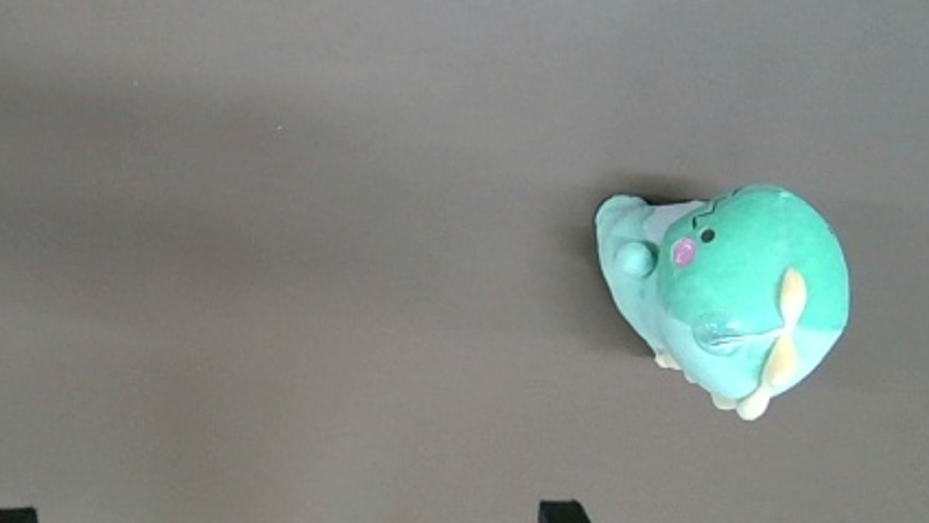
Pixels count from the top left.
Prompt: At what distance from the camera does the plush toy appear?
Response: approx. 45.8 centimeters

Prompt: State the lateral offset of the plush toy with respect to the gripper tips.
Response: 22.3 centimeters to the right

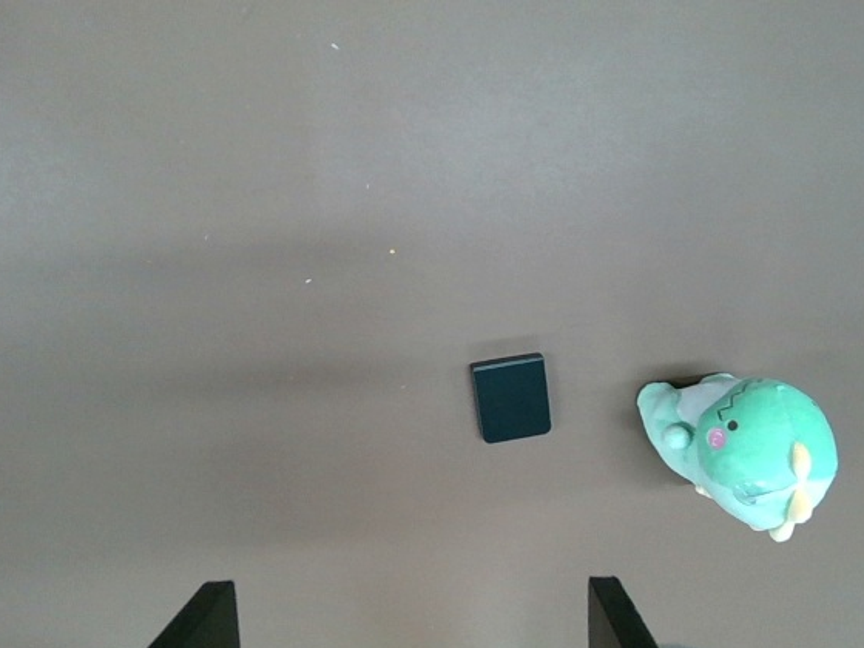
Prompt: At what distance from the camera does the plush toy appear?
Response: approx. 45.7 centimeters

Prompt: State the lateral offset of the plush toy with respect to the gripper tips.
Response: 24.4 centimeters to the right

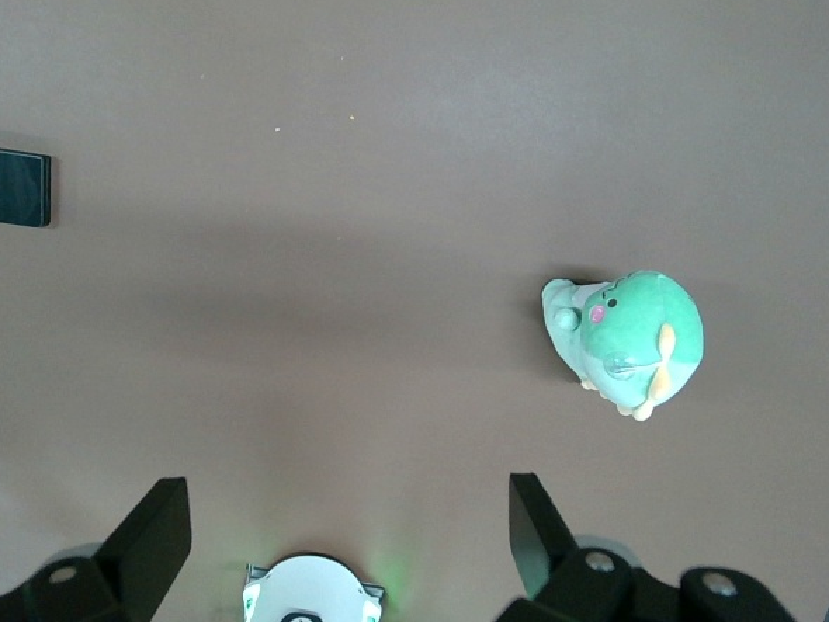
Prompt: At what distance from the camera does the plush toy appear?
Response: approx. 46.0 centimeters

Prompt: State the lateral offset of the plush toy with respect to the gripper tips.
Response: 21.9 centimeters to the right

